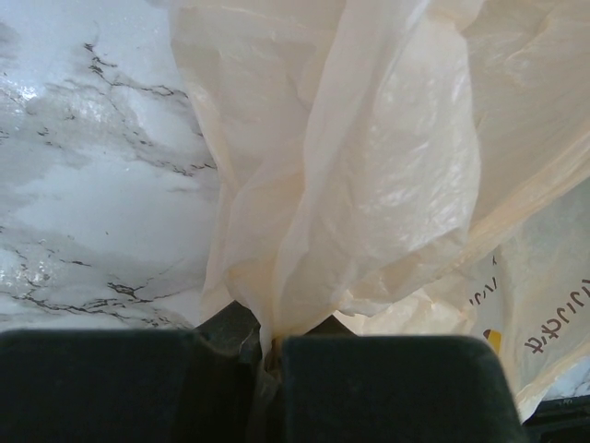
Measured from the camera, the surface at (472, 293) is 24 cm away.
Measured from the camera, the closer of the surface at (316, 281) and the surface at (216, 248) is the surface at (316, 281).
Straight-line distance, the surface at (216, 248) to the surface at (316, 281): 12 cm.
